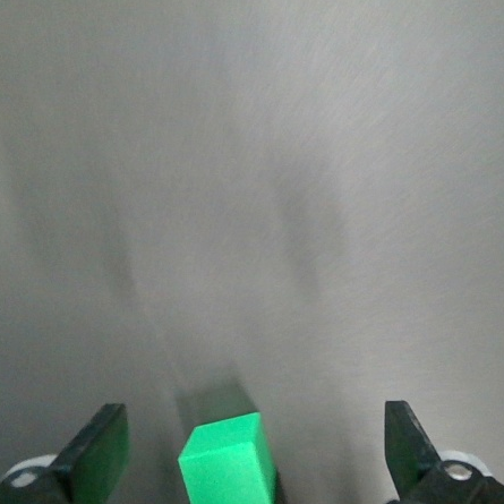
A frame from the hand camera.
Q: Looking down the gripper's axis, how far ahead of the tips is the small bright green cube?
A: Still 2.4cm.
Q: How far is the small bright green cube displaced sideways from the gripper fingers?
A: That's 1.6cm left.
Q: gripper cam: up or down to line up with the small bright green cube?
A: Shift down, then it points at the small bright green cube.
